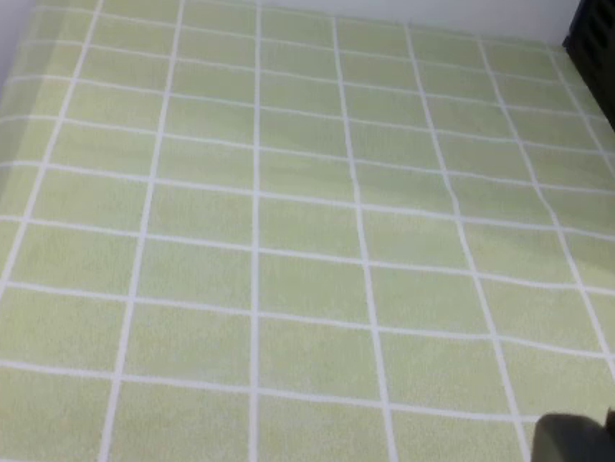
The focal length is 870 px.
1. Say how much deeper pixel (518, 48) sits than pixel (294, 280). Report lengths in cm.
Roughly 21.5 cm
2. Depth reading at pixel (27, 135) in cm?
Roughly 39.5 cm
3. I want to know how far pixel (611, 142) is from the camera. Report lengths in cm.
Roughly 48.7 cm
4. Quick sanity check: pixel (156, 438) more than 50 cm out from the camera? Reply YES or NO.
NO
